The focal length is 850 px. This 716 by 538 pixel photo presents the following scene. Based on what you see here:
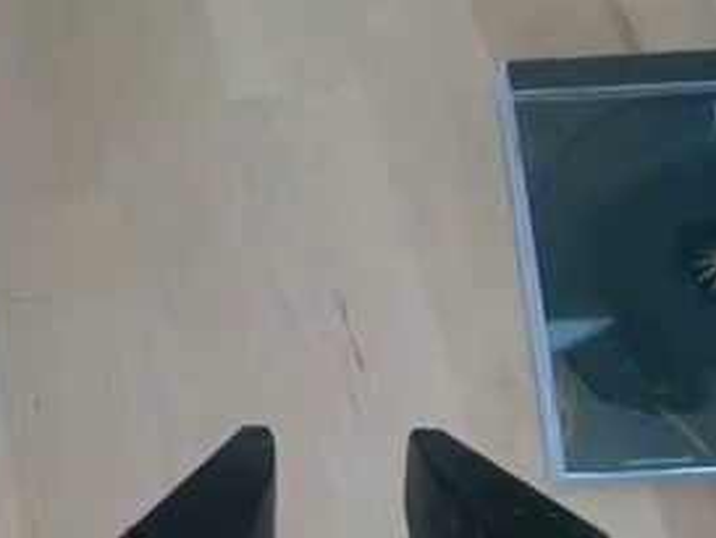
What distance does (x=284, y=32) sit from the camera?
1.042 ft

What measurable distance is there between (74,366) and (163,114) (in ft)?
0.314

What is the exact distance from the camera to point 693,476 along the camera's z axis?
0.862ft

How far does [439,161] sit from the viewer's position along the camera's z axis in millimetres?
300

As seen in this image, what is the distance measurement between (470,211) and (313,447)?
0.095m

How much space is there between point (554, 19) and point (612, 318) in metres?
0.115

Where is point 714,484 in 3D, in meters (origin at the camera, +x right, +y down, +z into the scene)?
(0.105, 0.065, 0.263)

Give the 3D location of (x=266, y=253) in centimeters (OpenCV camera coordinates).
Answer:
(-3.1, -0.5, 28.4)

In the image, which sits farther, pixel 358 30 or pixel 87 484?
pixel 358 30

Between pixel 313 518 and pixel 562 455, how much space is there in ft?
0.253

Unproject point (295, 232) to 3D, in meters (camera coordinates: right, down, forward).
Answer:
(-0.022, -0.012, 0.288)

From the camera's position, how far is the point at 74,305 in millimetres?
273

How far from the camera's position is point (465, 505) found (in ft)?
0.275

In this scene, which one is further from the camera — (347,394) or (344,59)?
(344,59)

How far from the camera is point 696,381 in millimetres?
271

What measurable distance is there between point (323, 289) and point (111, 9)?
5.38 inches

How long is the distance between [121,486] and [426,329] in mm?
108

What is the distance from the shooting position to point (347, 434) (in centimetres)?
26.2

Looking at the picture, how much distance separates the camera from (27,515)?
0.246 meters

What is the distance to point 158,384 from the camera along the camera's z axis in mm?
265
